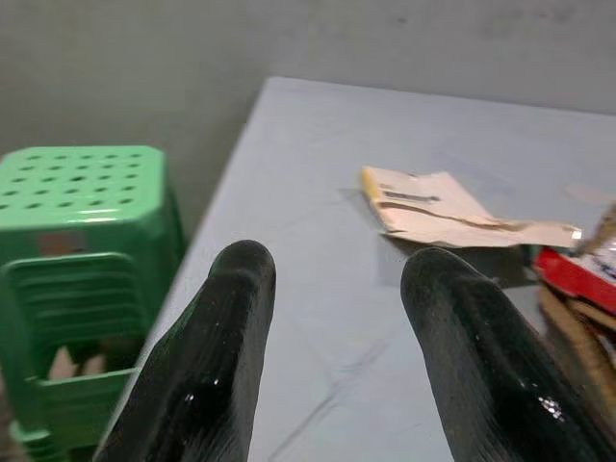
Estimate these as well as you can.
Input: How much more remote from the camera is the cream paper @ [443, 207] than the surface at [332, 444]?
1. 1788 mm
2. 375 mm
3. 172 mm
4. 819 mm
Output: 3.
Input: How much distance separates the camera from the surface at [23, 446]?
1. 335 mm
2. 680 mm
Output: 2.
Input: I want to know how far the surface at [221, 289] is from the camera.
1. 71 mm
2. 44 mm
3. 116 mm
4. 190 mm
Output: 1.
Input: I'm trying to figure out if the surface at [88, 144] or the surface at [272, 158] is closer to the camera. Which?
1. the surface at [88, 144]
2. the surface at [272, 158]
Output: 2.
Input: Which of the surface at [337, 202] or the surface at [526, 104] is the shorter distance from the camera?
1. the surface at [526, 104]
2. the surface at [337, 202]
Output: 2.
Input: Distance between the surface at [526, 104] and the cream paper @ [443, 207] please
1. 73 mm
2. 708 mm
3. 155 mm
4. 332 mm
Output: 2.
